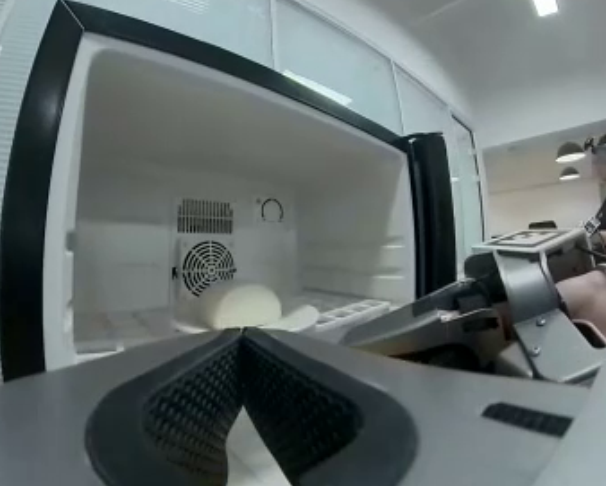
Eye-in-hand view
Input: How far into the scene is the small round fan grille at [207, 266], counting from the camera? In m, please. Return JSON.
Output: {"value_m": 0.347}
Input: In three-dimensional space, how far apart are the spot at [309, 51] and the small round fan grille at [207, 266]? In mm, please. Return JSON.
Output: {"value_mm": 1299}
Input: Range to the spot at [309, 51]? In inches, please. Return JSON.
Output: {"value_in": 45.9}
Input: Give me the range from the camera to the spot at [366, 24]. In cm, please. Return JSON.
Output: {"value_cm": 156.3}
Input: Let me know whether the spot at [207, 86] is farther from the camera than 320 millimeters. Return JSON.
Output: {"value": false}
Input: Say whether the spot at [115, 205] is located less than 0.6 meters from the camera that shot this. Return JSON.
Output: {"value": true}
